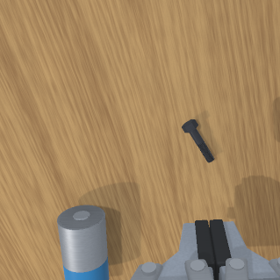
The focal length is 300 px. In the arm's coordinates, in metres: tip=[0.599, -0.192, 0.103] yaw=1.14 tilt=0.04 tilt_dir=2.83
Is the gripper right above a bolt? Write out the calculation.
Bolt: at (197, 139)
Going straight down, the gripper lands at: (195, 153)
Gap right in the picture: about 0.002 m
Gap up in the picture: about 0.013 m
Picture right, in the arm's axes = (cos(yaw), sin(yaw)) = (cos(1.14), sin(1.14)) = (0.418, 0.909)
Picture up, in the arm's axes = (-sin(yaw), cos(yaw)) = (-0.909, 0.418)
Move = gap right * picture right + gap up * picture up = 0.002 * (0.418, 0.909) + 0.013 * (-0.909, 0.418) = (-0.011, 0.007) m
Target = tip + move = (0.599, -0.192) + (-0.011, 0.007) = (0.588, -0.185) m
Distance to move = sqrt((-0.011)^2 + 0.007^2) = 0.013 m
Lined up (within 0.02 m)? 0.013 < 0.02, so yes
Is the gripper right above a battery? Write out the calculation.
Battery: at (83, 249)
Going straight down, the gripper lands at: (195, 153)
Gap right in the picture: about -0.080 m
Gap up in the picture: about -0.056 m
Picture right, in the arm's axes = (cos(yaw), sin(yaw)) = (cos(1.14), sin(1.14)) = (0.418, 0.909)
Picture up, in the arm's axes = (-sin(yaw), cos(yaw)) = (-0.909, 0.418)
Move = gap right * picture right + gap up * picture up = -0.080 * (0.418, 0.909) + (-0.056) * (-0.909, 0.418) = (0.017, -0.096) m
Target = tip + move = (0.599, -0.192) + (0.017, -0.096) = (0.616, -0.288) m
Distance to move = sqrt(0.017^2 + (-0.096)^2) = 0.097 m
Lined up (within 0.02 m)? 0.097 >= 0.02, so no
